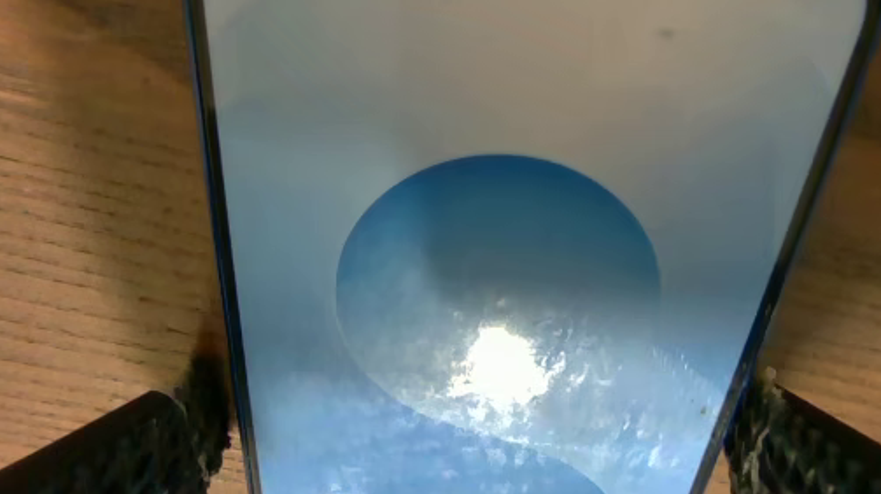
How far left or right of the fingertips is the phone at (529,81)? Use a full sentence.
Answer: Laterally, the phone at (529,81) lies away from the gripper tips by 7 mm to the right.
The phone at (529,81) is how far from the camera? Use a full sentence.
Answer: The distance from the camera to the phone at (529,81) is 66 mm.
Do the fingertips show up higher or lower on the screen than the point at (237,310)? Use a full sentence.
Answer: In the 2D image, the fingertips appear lower than the point at (237,310).
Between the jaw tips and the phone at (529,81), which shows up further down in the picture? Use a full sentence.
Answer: In the picture, the jaw tips appear further down.
